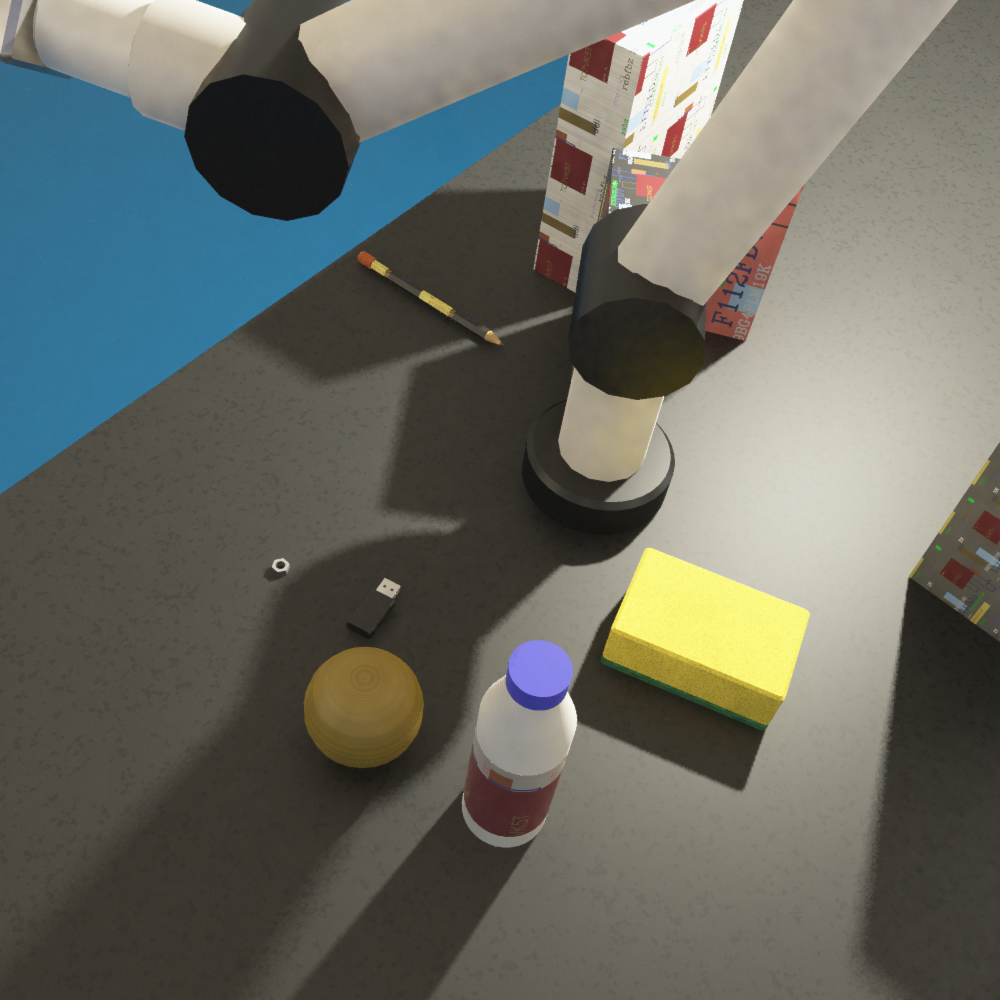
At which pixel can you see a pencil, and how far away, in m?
(428, 298), 0.893 m

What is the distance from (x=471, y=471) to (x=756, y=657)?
0.238 m

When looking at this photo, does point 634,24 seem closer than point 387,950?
Yes

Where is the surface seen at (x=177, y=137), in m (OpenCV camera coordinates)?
(-0.594, -0.667, 2.103)

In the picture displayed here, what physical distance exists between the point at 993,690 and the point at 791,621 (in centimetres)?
14.9

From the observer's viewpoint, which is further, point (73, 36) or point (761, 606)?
point (761, 606)

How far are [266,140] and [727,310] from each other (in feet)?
1.519

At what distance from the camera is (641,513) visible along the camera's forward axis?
764mm

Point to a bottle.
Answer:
(520,746)

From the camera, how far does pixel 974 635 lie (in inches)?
29.78

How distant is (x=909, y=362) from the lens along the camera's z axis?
0.918m

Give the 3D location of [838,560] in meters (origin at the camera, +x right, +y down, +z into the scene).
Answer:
(0.232, 0.042, 0.784)

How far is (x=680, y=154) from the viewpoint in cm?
91.9

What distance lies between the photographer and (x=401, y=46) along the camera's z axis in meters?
0.511

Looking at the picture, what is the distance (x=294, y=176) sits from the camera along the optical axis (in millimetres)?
545

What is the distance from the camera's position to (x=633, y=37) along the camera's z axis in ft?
2.531

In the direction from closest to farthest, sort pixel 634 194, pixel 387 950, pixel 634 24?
pixel 634 24 < pixel 387 950 < pixel 634 194

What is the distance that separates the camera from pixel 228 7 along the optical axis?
2399mm

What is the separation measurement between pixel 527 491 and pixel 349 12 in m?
0.353
